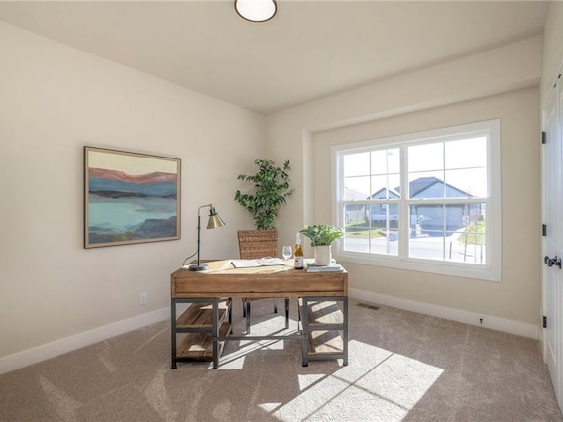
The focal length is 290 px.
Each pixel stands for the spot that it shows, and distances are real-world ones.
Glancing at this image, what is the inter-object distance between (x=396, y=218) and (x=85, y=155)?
3653 millimetres

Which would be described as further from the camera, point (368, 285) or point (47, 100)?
point (368, 285)

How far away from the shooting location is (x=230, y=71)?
333cm

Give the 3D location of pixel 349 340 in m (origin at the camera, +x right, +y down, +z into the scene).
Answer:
(0.68, 1.29, 2.86)

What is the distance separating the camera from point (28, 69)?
2.60 m

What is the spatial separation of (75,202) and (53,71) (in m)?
1.22

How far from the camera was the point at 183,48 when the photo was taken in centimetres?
284

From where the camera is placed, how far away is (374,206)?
406cm

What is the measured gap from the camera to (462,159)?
330 centimetres

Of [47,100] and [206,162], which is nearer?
[47,100]

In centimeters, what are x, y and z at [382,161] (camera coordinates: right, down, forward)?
(140, -68, 397)

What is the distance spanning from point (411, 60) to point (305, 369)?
322cm

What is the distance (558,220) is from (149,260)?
376 centimetres

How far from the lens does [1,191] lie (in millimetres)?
2449

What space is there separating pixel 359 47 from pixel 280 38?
78 centimetres

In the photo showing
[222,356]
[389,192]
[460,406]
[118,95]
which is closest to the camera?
[460,406]

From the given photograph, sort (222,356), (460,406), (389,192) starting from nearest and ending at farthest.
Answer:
(460,406) < (222,356) < (389,192)

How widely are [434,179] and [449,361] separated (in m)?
2.04

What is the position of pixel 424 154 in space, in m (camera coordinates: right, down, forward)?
(1.80, -0.71, 3.57)

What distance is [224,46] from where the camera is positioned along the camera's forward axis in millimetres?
2795

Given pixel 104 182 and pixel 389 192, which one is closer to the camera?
pixel 104 182

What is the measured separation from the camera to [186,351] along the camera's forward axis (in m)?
2.51

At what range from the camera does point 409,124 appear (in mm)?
3617
